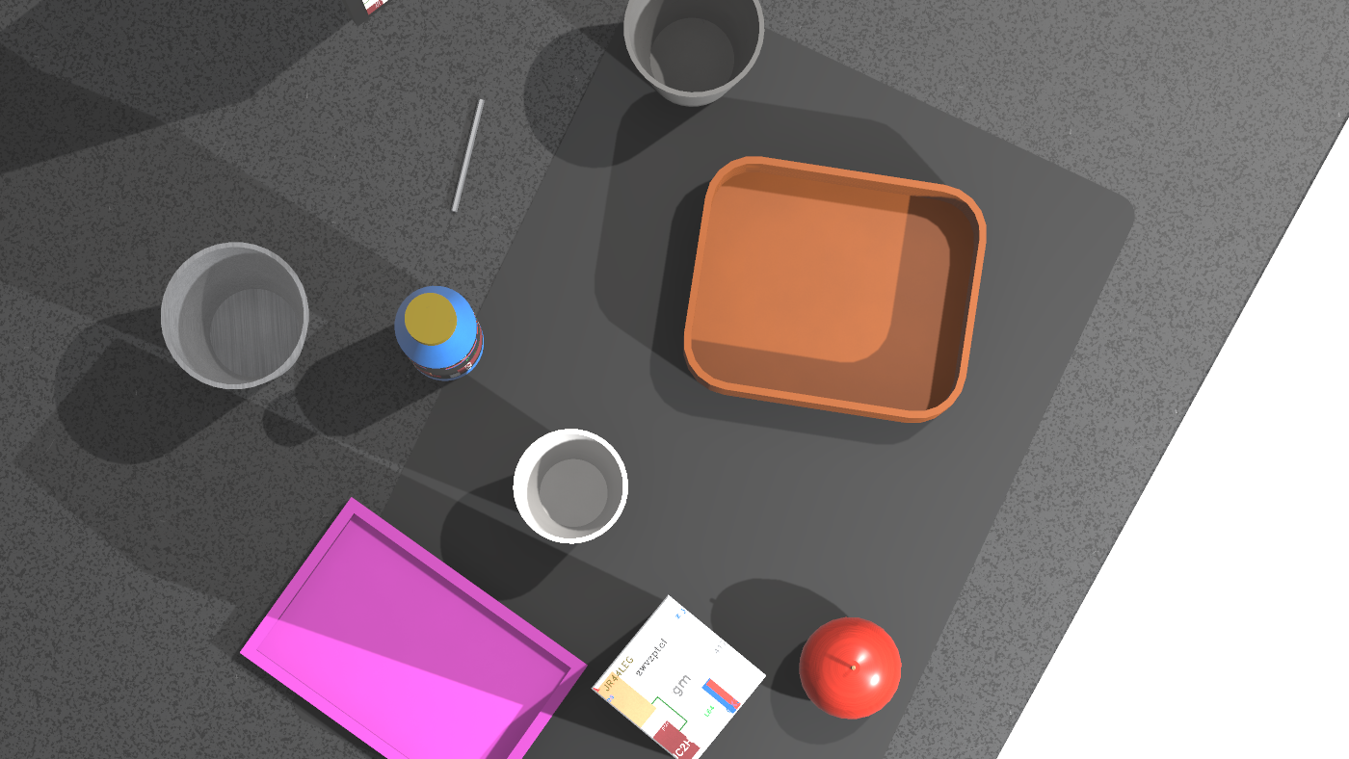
Question: Am I right that the cup near (x=570, y=485) is closer to the camera than pixel (x=1219, y=678), or not? Yes or no?
Answer: Yes

Question: What depth would a depth sensor at the camera report for the box near (x=678, y=681)? (Unit: m) Leave out the unit.
Answer: 2.03

Question: Say the depth of the tray near (x=409, y=649). (Unit: m) Leave out the unit.
Answer: 2.21

Question: If I'm looking through this camera, how far away is pixel (x=824, y=501)? (Unit: m) Leave out the unit.
Answer: 2.22

Question: Identify whichever of pixel (x=1120, y=585) and pixel (x=668, y=749) lies farther from the camera.
Answer: pixel (x=1120, y=585)

Question: Give me the range from the camera to pixel (x=317, y=578). (Unit: m) Leave out the unit.
Answer: 2.21

